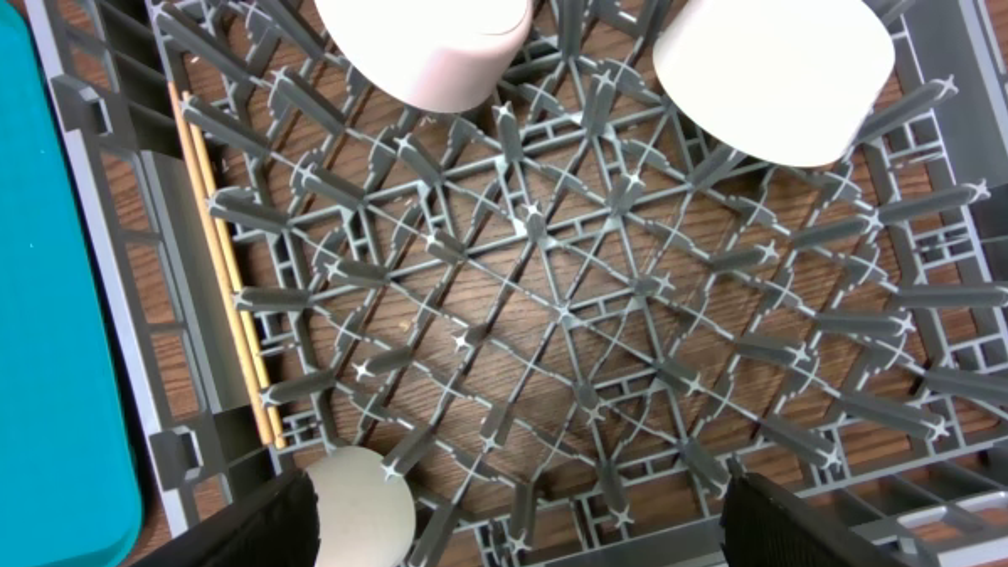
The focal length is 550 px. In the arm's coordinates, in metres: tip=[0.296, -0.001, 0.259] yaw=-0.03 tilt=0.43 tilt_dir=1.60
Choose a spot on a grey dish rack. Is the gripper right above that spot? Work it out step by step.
Grey dish rack: at (993, 238)
Going straight down, the gripper lands at: (533, 355)
Offset right in the image: about 0.276 m
Offset up in the image: about 0.074 m
Image right, in the arm's axes = (cos(yaw), sin(yaw)) = (cos(-0.03), sin(-0.03)) = (1.000, -0.030)
Image up, in the arm's axes = (-sin(yaw), cos(yaw)) = (0.030, 1.000)
Move = offset right * image right + offset up * image up = 0.276 * (1.000, -0.030) + 0.074 * (0.030, 1.000) = (0.278, 0.066) m
New position = tip + move = (0.296, -0.001) + (0.278, 0.066) = (0.574, 0.065) m
Distance to move = sqrt(0.278^2 + 0.066^2) = 0.286 m
Lined up (within 0.02 m)? 0.286 >= 0.02, so no
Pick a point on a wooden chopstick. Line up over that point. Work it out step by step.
Wooden chopstick: at (185, 148)
Going straight down, the gripper lands at: (533, 355)
Offset right in the image: about -0.224 m
Offset up in the image: about 0.132 m
Image right, in the arm's axes = (cos(yaw), sin(yaw)) = (cos(-0.03), sin(-0.03)) = (1.000, -0.030)
Image up, in the arm's axes = (-sin(yaw), cos(yaw)) = (0.030, 1.000)
Move = offset right * image right + offset up * image up = -0.224 * (1.000, -0.030) + 0.132 * (0.030, 1.000) = (-0.220, 0.139) m
New position = tip + move = (0.296, -0.001) + (-0.220, 0.139) = (0.076, 0.138) m
Distance to move = sqrt((-0.220)^2 + 0.139^2) = 0.260 m
Already lined up (within 0.02 m)? 0.260 >= 0.02, so no
